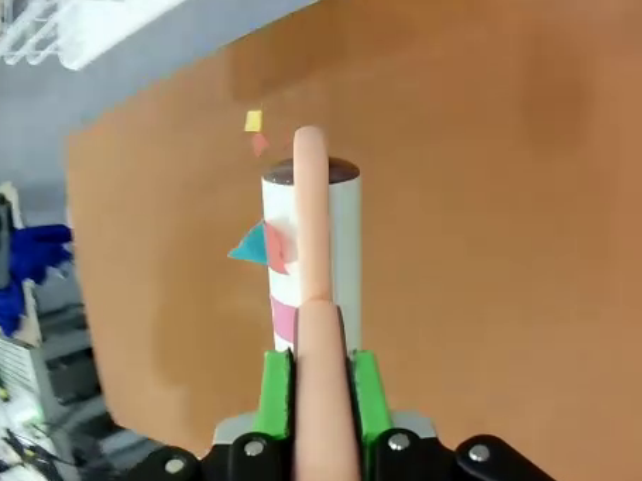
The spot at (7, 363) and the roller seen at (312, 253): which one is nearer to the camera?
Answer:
The roller seen at (312, 253)
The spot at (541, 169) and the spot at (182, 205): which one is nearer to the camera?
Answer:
The spot at (541, 169)
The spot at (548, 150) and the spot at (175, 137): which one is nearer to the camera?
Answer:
The spot at (548, 150)
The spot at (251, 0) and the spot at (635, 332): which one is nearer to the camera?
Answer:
The spot at (635, 332)
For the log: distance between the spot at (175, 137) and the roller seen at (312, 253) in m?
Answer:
0.586 m
